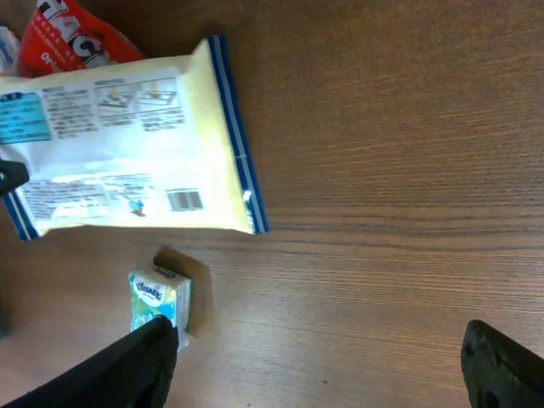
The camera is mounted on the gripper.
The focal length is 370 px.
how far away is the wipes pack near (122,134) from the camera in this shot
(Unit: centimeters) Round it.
About 26cm.
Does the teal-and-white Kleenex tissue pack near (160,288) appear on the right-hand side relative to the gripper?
No.
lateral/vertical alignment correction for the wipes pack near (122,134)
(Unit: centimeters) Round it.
Left: 14cm; up: 1cm.
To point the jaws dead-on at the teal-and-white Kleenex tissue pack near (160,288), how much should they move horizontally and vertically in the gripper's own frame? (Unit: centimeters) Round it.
Left: 14cm; down: 13cm.
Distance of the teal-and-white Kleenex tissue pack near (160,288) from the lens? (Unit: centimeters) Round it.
About 32cm.
